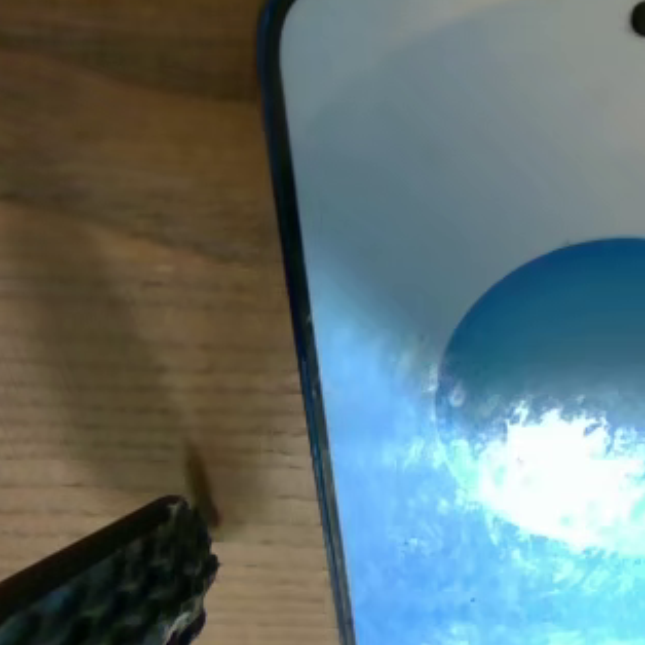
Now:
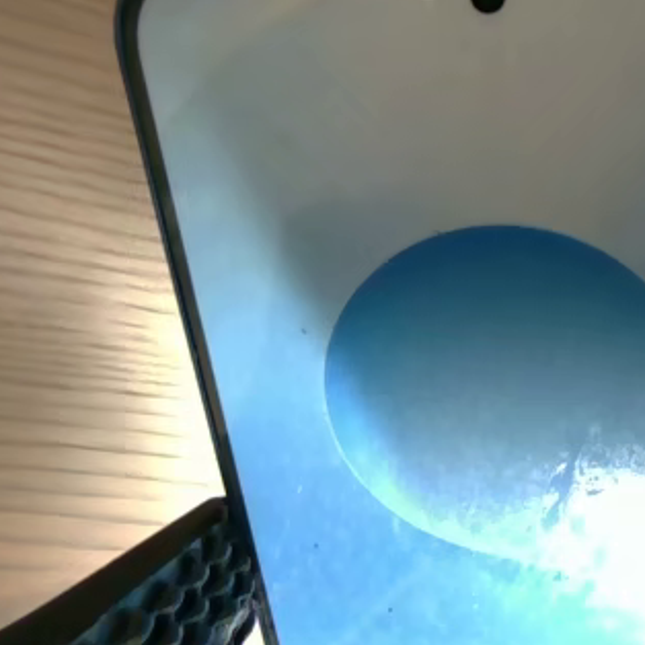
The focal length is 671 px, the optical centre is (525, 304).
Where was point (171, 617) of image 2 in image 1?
on the gripper
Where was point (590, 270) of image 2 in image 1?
moved
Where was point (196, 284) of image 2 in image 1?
moved
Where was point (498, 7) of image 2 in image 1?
moved
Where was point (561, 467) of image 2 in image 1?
moved
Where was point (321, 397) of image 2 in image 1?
moved
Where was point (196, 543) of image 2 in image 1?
on the gripper
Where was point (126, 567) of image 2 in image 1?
on the gripper
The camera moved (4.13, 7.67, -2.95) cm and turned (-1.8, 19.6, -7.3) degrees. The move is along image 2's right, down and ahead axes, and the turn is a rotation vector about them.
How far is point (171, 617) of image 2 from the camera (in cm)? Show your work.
Same point in image 1: it moves with the camera, so can't triangulate
Depth ≈ 8.1 cm
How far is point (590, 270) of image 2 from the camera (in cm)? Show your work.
Same point in image 1: it moved, so can't triangulate
Depth ≈ 7.9 cm
